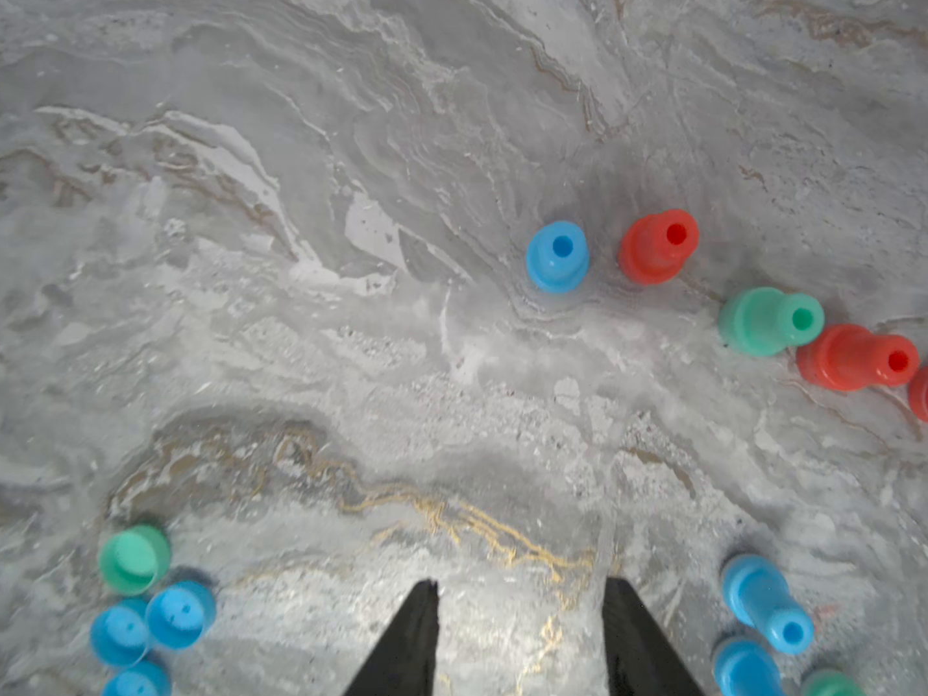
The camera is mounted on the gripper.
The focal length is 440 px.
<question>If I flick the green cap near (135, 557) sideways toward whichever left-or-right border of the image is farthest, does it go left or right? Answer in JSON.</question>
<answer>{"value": "right"}</answer>
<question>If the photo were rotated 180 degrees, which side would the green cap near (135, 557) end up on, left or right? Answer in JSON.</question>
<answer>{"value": "right"}</answer>
